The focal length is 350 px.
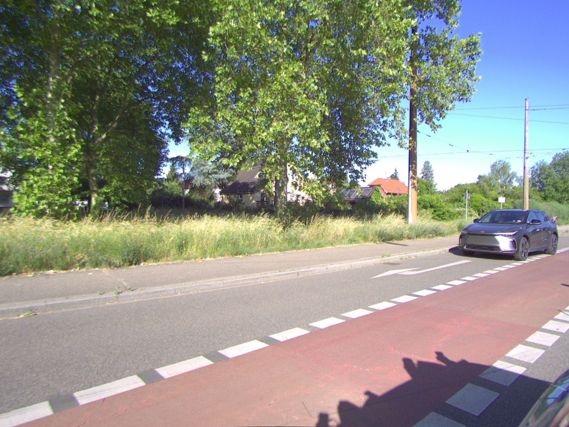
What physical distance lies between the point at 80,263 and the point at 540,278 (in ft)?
33.5

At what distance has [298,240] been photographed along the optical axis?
11.8 meters

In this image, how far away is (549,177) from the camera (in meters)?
50.8

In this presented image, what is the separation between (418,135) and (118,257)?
54.8 ft

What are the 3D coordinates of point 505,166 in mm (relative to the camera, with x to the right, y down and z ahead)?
(42553, -8738, 68602)

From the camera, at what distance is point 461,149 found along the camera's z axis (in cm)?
2425

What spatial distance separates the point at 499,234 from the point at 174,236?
32.2 ft

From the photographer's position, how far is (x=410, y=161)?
19.6 metres

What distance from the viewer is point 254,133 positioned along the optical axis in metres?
12.0

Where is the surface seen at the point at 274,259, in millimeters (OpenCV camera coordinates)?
(-270, 1194, 9467)

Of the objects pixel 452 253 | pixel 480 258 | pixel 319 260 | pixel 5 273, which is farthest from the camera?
pixel 452 253

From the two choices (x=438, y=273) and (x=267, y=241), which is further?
(x=267, y=241)

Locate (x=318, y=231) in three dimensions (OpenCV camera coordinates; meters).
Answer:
(1.29, 0.65, 13.37)

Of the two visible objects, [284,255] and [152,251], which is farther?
[284,255]

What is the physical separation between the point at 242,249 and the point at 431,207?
2297 cm

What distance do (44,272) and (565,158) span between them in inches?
2622

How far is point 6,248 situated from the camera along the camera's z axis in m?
7.20

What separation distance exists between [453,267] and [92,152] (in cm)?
1933

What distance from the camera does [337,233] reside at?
1352 cm

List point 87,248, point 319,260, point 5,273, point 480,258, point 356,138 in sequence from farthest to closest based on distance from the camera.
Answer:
point 356,138, point 480,258, point 319,260, point 87,248, point 5,273

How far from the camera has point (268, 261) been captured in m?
9.39

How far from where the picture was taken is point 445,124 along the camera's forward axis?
16.2 metres

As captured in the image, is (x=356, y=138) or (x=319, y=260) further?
(x=356, y=138)
